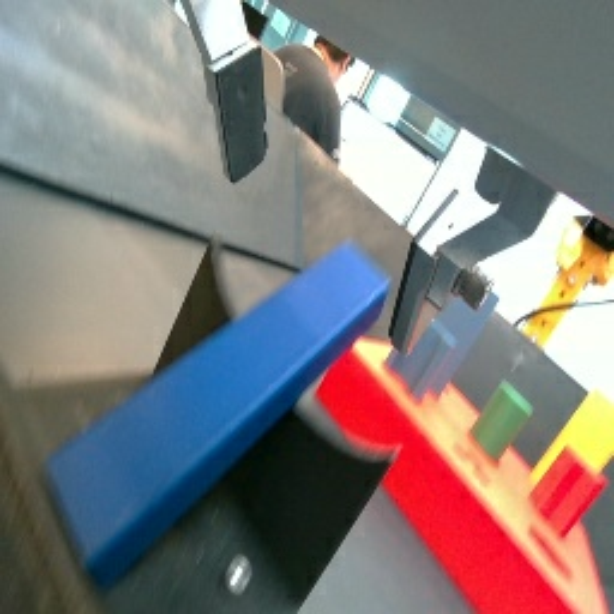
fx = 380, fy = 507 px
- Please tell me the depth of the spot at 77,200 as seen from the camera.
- 31.1 centimetres.
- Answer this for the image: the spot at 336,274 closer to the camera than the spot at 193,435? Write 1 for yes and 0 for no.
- 0
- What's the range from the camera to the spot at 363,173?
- 244.2 centimetres.
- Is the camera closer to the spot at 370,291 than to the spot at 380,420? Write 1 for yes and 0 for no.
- 1
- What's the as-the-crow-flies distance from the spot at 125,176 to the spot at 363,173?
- 224.4 centimetres.
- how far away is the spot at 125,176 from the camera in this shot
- 34.7 centimetres.
